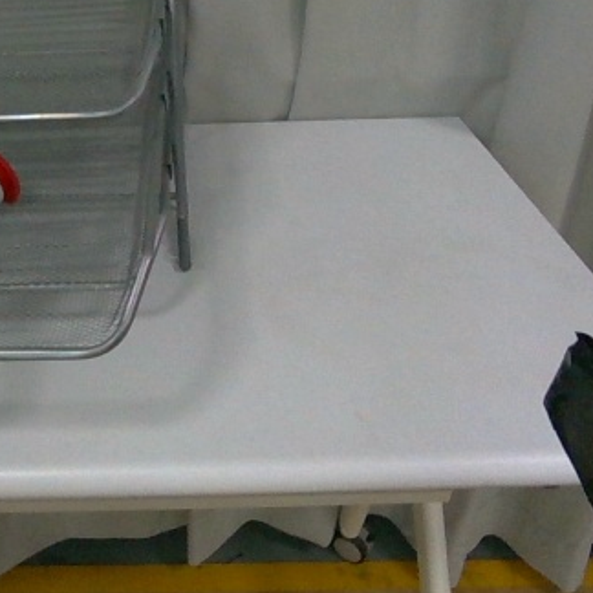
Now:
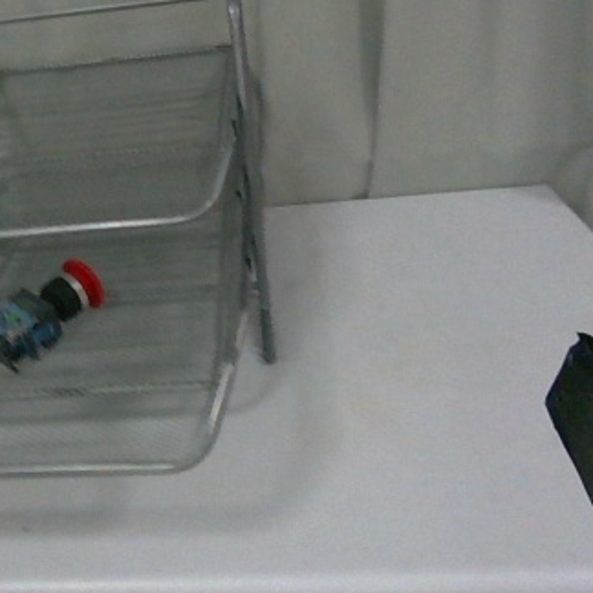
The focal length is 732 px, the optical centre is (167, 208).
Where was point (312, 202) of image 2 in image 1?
[233, 121]
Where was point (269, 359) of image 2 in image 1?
[185, 267]
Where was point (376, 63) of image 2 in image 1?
out of view
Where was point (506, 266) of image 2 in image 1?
[416, 188]
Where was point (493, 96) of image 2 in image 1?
[415, 23]
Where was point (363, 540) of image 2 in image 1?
[268, 433]
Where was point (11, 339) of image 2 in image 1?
out of view
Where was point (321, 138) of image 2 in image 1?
[246, 55]
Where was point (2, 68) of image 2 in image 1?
out of view
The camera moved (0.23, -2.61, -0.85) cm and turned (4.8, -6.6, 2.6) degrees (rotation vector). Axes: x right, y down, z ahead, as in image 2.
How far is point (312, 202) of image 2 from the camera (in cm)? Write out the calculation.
Same point in image 1: (233, 121)
Lens distortion: small
Corrected for the turn = (233, 121) rotated by (-4.8, 6.6, -2.6) degrees = (316, 177)
Shift in y = 177 - 202 = -25 px
Pixels from centre = 177 - 208 = -31 px
Depth = (focal length * move down - pixels from centre * move ahead) / shift = (732 * (-2.61) - (-31) * (-0.85)) / (-25) = (-1910.52 - 26.35) / (-25) = -1936.87 / (-25) = 77.5 cm
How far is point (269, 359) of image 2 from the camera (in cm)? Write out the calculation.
Same point in image 1: (185, 267)
Lens distortion: small
Corrected for the turn = (185, 267) rotated by (-4.8, 6.6, -2.6) degrees = (275, 327)
Shift in y = 327 - 359 = -32 px
Pixels from centre = 327 - 208 = 119 px
Depth = (focal length * move down - pixels from centre * move ahead) / shift = (732 * (-2.61) - 119 * (-0.85)) / (-32) = (-1910.52 - (-101.15)) / (-32) = -1809.37 / (-32) = 56.5 cm
